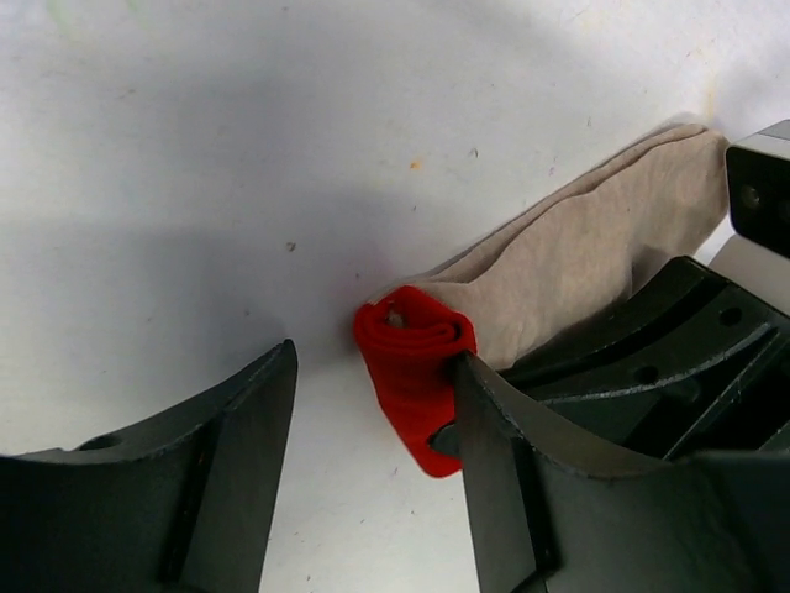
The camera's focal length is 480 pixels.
Q: Suppose two copies of the beige sock seen at 585,247 slid sideways at the same speed in opposite directions. Which way, left or right, is the one that exits the photo last going?
A: Left.
Q: Answer true or false: in the wrist camera view, the gripper is to the right of the beige sock seen at 585,247.
A: False.
Q: A horizontal line sweeps down the photo from the top edge. Which of the red cuff seen at 407,357 or the beige sock seen at 585,247 does it touch first?
A: The beige sock.
